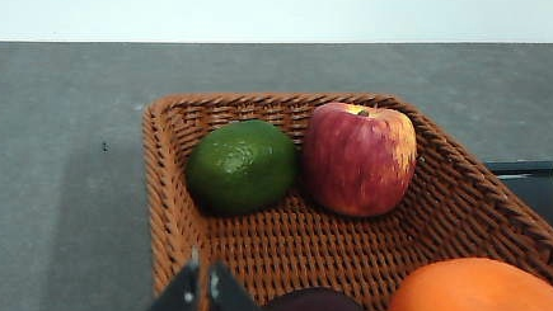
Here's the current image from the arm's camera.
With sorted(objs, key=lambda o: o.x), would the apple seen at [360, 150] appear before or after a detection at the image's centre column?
After.
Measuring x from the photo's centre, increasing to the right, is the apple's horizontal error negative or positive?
Positive.
